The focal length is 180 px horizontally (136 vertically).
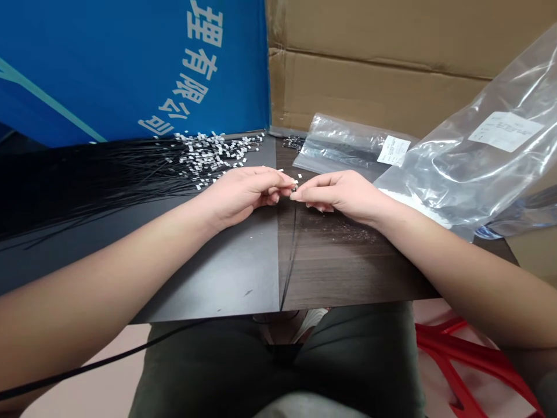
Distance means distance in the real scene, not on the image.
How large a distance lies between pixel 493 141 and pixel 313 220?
0.992 feet

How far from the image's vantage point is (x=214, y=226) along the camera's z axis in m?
0.24

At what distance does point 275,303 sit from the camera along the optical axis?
0.23 m

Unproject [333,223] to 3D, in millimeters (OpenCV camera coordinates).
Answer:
(91, 32, 293)

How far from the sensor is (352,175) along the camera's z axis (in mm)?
224

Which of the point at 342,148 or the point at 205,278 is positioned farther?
the point at 342,148

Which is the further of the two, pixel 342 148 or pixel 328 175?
pixel 342 148

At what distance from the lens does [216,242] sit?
0.919 feet

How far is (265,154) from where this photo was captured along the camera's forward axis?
402 millimetres

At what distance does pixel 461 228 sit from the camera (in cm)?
24.8

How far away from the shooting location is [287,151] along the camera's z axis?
1.368 ft

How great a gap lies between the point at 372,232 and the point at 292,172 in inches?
8.29

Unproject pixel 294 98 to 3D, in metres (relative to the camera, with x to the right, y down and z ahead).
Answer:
(0.032, -0.269, 0.341)

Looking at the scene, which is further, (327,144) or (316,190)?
(327,144)

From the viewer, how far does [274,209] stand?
0.31m

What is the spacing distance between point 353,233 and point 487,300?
173 mm

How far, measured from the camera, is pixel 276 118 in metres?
0.39

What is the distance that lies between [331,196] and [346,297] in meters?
0.17

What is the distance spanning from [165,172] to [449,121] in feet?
1.66

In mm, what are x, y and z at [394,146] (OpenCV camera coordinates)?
(232, -164, 340)

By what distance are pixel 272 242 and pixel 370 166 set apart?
281 millimetres
